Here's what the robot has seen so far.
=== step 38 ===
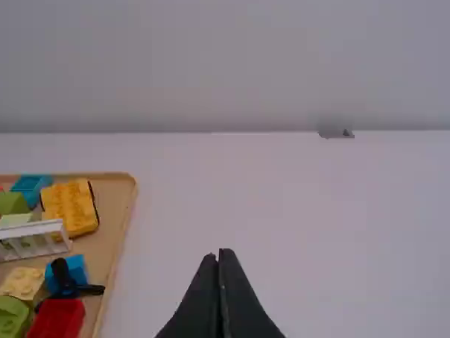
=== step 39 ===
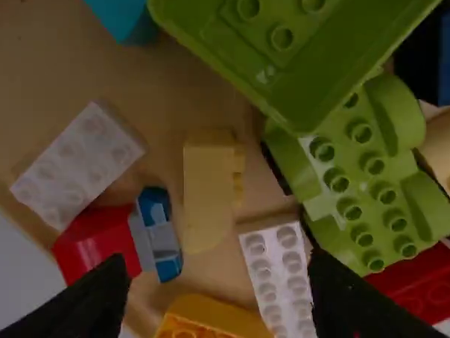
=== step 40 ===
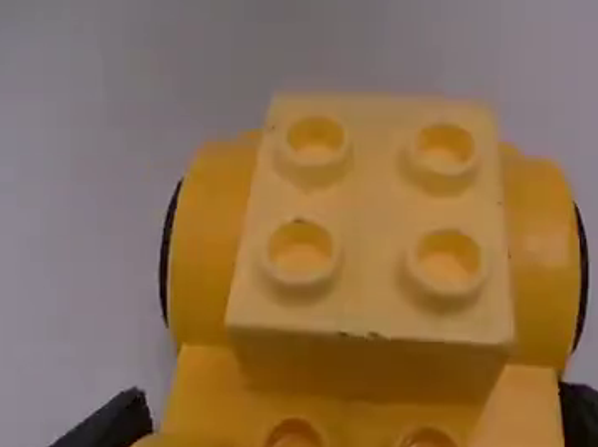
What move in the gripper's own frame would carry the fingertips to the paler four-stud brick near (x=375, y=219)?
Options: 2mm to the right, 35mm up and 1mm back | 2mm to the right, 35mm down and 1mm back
2mm to the right, 35mm up and 1mm back

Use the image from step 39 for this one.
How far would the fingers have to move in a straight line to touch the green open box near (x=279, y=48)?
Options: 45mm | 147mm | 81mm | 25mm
81mm

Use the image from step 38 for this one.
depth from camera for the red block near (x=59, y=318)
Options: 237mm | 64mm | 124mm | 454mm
237mm

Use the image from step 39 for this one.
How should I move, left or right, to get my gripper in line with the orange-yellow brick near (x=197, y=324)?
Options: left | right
left

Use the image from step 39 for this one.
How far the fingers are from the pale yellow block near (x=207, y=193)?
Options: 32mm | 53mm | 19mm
32mm

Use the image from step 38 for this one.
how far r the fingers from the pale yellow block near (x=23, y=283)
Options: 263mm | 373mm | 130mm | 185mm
263mm

